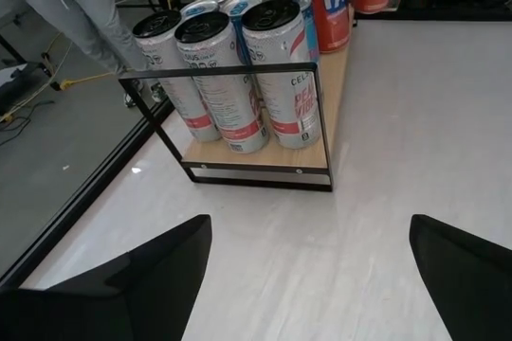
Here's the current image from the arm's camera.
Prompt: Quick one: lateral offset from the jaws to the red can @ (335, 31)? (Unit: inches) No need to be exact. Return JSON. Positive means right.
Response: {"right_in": 3}

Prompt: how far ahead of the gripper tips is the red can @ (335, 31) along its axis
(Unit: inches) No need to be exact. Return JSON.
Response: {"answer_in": 16}

